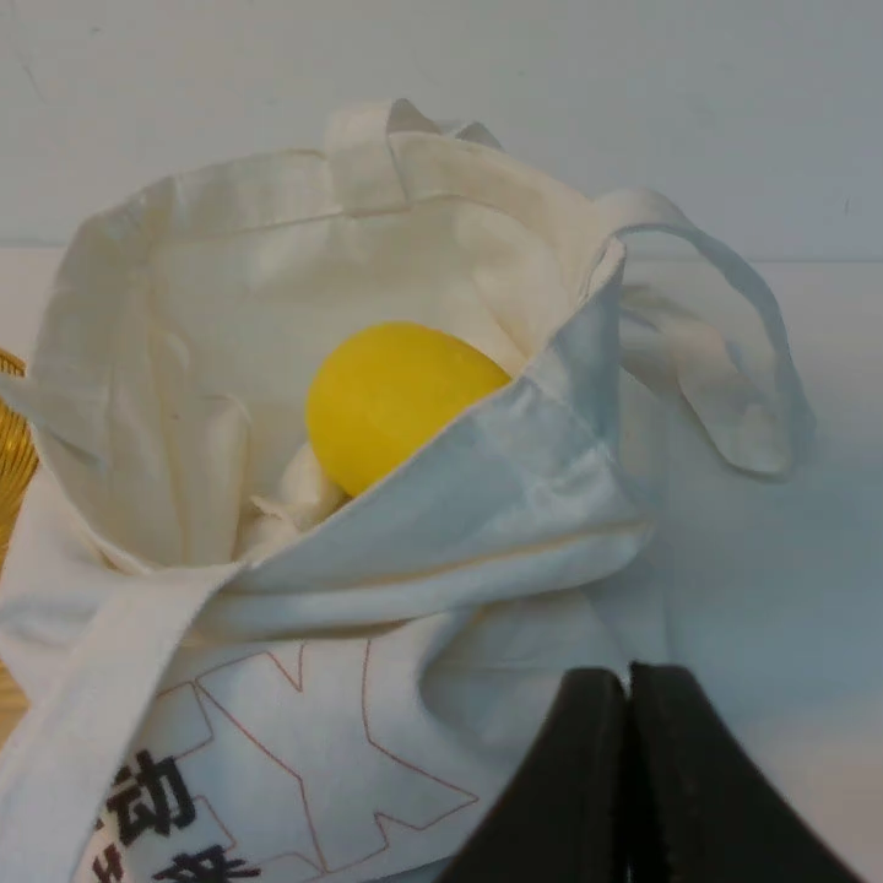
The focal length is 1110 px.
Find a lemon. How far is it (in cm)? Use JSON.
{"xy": [401, 378], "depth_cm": 35.4}
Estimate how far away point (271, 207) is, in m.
0.41
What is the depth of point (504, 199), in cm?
39.5
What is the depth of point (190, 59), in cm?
48.1
